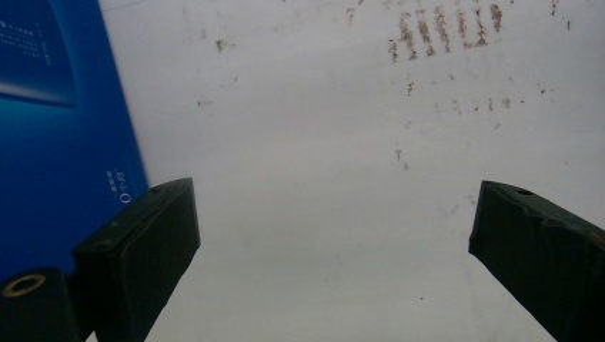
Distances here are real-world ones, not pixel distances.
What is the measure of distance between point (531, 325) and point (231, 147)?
0.25 m

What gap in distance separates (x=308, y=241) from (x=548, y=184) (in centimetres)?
16.8

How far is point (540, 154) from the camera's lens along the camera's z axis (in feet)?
0.67

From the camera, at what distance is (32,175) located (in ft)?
0.47

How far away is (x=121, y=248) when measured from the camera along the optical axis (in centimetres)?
6.2

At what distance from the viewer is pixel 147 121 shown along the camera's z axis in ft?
0.74

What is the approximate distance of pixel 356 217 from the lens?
22.3 cm

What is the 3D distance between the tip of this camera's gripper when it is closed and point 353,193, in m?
0.11

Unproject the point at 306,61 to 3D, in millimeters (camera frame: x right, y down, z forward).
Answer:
(2, -74, 210)

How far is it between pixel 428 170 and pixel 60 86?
229mm

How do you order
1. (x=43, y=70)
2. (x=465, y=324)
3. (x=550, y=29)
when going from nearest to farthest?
(x=43, y=70)
(x=550, y=29)
(x=465, y=324)

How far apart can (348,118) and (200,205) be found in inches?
4.97

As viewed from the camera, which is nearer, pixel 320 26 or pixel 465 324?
pixel 320 26

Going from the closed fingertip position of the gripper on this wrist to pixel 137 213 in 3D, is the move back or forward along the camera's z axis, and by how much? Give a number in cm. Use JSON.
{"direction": "back", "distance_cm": 3.7}

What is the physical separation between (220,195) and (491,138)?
19.3 cm

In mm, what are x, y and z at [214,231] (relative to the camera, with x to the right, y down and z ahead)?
(-67, 45, 234)

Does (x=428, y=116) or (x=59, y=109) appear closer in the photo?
(x=59, y=109)

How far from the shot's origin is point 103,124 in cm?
19.7

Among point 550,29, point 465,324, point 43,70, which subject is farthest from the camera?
point 465,324

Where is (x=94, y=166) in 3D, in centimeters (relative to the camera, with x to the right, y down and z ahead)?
(-12.4, -0.3, 18.4)

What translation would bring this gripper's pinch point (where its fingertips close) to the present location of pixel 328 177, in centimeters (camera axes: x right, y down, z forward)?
(0.9, -0.3, 10.7)

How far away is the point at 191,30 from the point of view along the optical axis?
214mm

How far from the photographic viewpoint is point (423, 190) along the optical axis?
215 mm

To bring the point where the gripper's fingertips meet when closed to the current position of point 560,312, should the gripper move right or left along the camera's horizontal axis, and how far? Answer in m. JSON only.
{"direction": "right", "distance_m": 0.046}

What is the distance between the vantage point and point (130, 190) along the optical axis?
0.21 meters

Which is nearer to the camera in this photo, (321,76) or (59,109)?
(59,109)

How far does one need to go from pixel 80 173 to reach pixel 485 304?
0.28 metres
